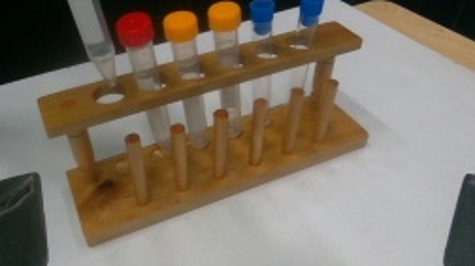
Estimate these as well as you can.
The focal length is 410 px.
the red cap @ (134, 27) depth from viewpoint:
23.5 centimetres.
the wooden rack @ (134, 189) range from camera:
28.3 centimetres.
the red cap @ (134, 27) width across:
2.0 centimetres.
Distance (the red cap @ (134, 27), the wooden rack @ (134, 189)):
10.7 centimetres.
